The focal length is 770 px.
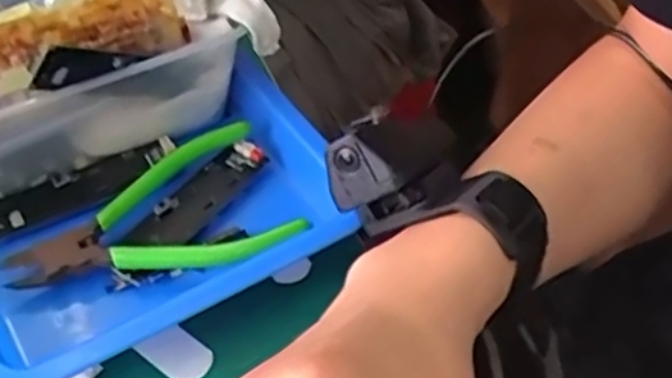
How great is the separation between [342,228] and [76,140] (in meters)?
0.129

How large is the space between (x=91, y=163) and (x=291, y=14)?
434 millimetres

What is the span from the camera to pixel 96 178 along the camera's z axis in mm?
367

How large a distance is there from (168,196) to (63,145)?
0.052 m

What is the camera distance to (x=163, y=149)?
0.374m

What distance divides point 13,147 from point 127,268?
0.073 m

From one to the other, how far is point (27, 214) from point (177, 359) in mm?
106

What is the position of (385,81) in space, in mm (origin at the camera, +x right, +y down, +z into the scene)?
(49, -106, 760)

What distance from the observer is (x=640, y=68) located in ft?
1.217

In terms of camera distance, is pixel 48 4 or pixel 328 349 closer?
pixel 328 349

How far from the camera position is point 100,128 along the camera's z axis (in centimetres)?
35.3

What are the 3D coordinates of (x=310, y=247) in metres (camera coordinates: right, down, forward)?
(-0.011, 0.025, 0.324)

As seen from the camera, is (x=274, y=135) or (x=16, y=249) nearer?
(x=16, y=249)

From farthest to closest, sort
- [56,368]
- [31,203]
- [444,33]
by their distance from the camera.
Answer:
[444,33]
[31,203]
[56,368]

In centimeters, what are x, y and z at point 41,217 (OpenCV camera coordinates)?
(-13.4, 1.3, 35.2)

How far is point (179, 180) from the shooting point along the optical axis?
0.363 meters

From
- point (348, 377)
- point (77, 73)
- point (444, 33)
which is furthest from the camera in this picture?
point (444, 33)

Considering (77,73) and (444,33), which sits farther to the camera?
(444,33)

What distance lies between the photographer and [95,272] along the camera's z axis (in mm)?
331

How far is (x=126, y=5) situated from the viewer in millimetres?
338

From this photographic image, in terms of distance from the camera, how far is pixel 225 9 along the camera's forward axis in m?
0.355

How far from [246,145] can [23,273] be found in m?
0.116

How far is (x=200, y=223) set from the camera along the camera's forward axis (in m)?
0.350
